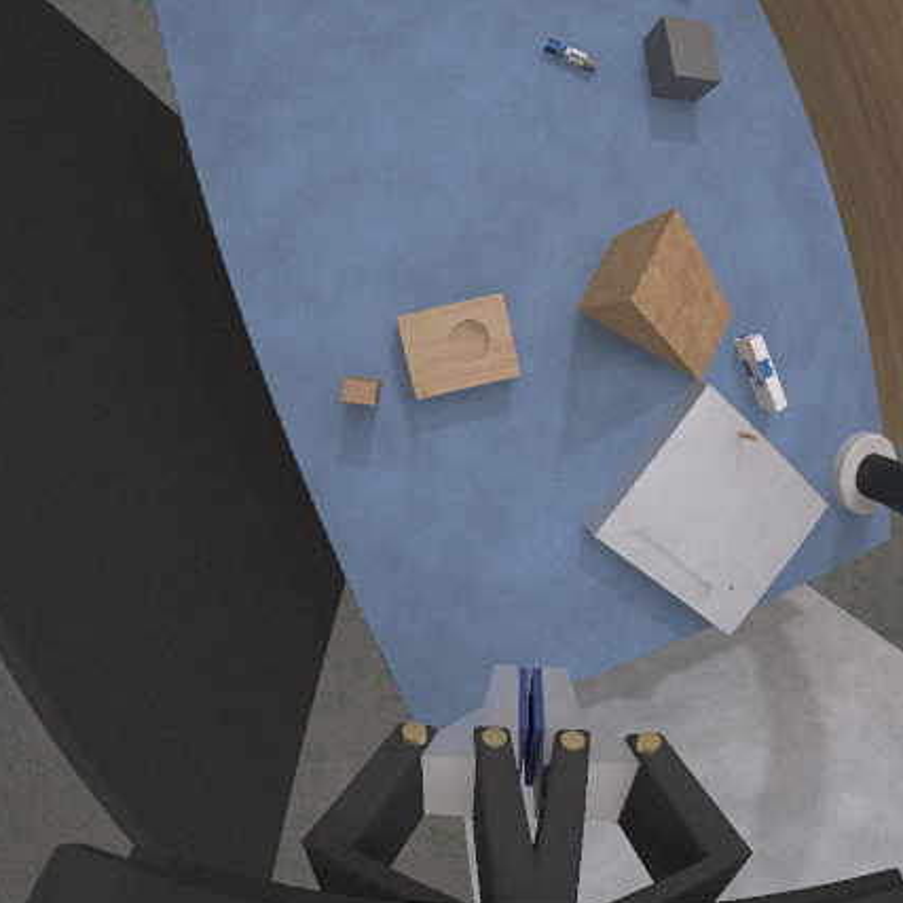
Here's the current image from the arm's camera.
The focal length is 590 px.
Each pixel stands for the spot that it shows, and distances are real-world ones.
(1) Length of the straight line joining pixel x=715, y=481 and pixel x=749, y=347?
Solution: 12.8 cm.
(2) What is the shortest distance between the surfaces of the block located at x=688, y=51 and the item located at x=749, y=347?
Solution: 23.5 cm.
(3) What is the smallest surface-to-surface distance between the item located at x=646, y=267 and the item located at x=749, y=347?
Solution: 1.3 cm.
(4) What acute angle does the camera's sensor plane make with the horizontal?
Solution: 11 degrees.
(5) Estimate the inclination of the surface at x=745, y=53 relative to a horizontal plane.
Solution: 0 degrees.
